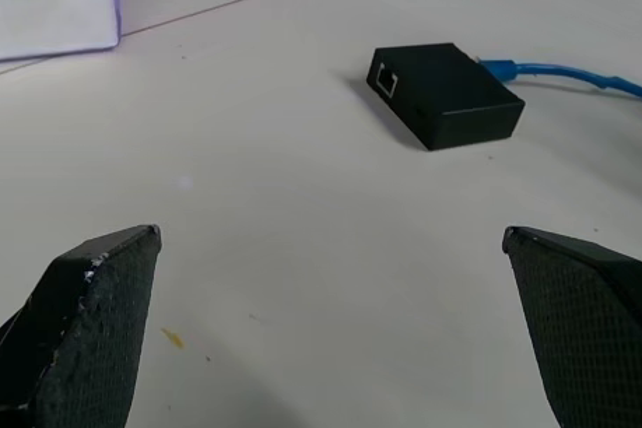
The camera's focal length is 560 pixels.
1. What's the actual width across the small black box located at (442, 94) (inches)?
2.5 in
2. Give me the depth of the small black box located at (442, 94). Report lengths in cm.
23.0 cm
